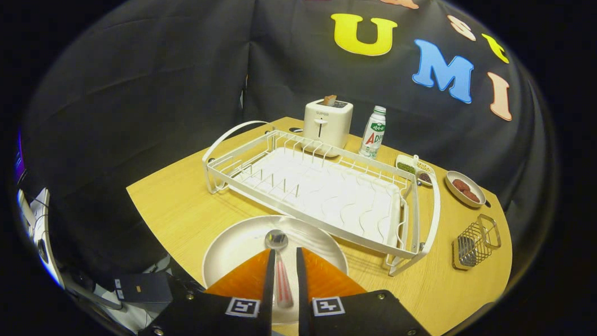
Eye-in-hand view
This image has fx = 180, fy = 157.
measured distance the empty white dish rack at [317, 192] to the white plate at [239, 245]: 22 centimeters
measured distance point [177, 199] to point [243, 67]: 92 centimeters
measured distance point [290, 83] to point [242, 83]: 29 centimeters
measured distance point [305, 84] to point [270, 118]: 31 centimeters
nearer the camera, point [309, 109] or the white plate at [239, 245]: the white plate at [239, 245]
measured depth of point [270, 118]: 102 centimeters
